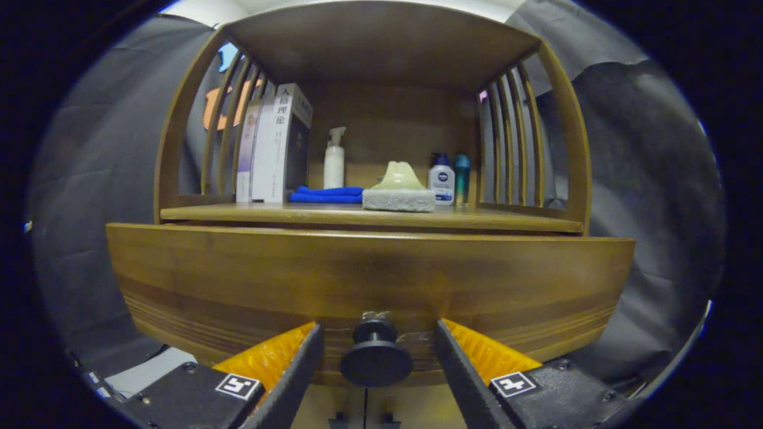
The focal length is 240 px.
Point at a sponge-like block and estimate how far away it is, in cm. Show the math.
Pixel: (380, 199)
Opposite edges: (363, 200), (434, 200)
Span in pixels = 434 - 363 = 71 px
True span ~ 6.7 cm
Distance = focal length * true span / span in pixels = 240 * 6.7 / 71 = 22.6 cm
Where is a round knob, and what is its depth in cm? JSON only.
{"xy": [377, 359], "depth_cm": 10.5}
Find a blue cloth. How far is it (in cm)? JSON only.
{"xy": [341, 195], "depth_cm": 40.3}
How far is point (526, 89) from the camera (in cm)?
27.5
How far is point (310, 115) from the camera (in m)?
0.48
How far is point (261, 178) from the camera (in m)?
0.38
